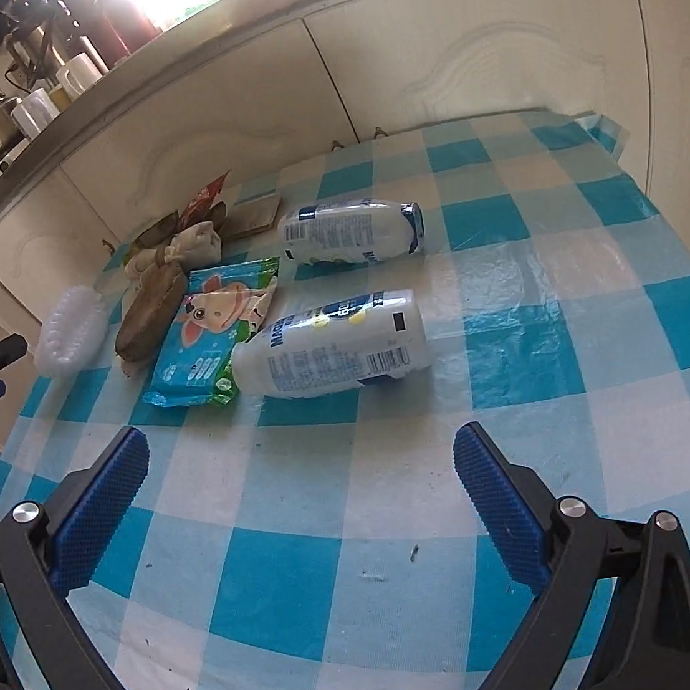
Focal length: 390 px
Working right-to-left across the frame, which of the blue snack packet at pixel [224, 307] and the white plastic bottle at pixel [348, 344] gets handled last, the white plastic bottle at pixel [348, 344] or the blue snack packet at pixel [224, 307]?
The blue snack packet.
Turning the picture 90 degrees anticlockwise into portrait, which half would hold the blue snack packet at pixel [224, 307], the bottom or top?
Bottom.
Does the blue snack packet at pixel [224, 307] fall short of being as far from the camera as the white plastic bottle at pixel [348, 344]?
No.
